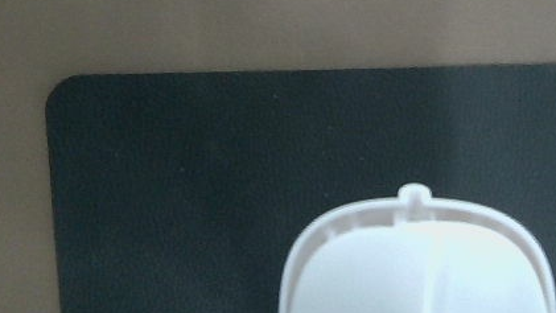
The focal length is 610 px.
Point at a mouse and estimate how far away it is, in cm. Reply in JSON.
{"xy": [415, 292], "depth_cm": 17.2}
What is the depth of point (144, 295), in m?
0.193
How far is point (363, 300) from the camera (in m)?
0.172
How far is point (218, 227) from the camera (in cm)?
19.3
